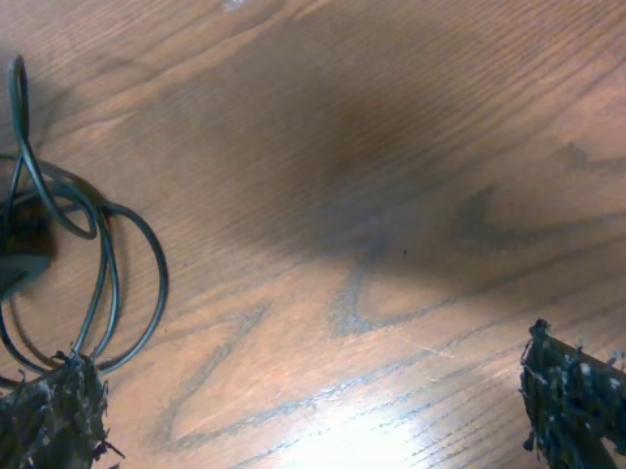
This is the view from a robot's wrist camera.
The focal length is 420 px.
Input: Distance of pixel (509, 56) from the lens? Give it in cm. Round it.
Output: ~28 cm
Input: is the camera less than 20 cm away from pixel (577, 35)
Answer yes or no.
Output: No
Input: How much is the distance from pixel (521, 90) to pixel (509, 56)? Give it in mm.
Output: ~26 mm
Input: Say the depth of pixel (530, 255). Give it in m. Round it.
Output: ~0.26 m
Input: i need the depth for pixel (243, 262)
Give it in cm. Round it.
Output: ~28 cm
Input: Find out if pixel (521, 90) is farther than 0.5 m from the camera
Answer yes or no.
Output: No
